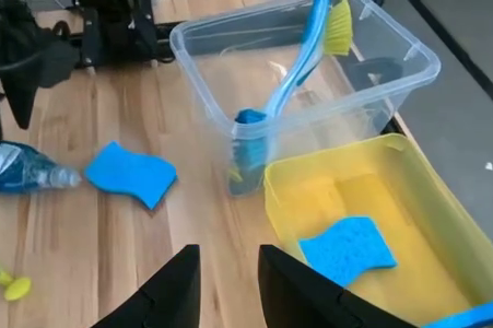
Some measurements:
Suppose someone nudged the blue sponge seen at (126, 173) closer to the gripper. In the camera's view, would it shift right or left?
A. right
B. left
A.
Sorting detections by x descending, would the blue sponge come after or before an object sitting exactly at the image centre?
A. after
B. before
A.
